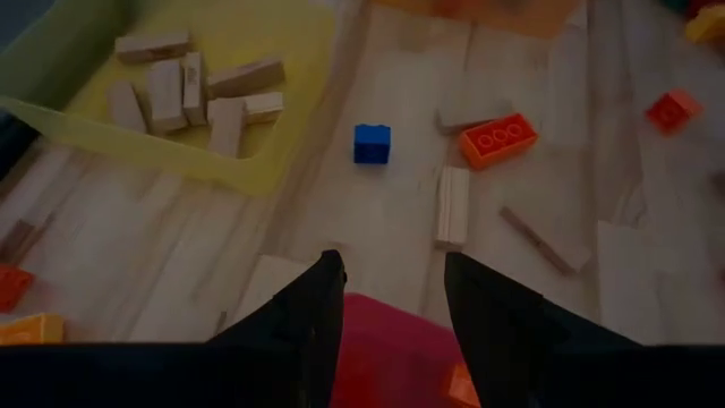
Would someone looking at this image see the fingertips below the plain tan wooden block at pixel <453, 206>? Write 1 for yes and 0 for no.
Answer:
1
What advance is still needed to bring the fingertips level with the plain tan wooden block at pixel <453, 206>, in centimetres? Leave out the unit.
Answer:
19.6
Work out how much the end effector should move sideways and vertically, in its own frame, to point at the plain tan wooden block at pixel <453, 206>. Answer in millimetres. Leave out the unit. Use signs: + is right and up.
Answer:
64, -50
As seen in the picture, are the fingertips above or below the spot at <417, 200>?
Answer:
below
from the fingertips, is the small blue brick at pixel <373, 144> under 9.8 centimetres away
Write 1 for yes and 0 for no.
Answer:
0
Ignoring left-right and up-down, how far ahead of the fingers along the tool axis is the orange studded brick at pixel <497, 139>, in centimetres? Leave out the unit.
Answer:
23.9
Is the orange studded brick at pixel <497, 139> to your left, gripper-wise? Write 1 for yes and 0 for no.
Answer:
0
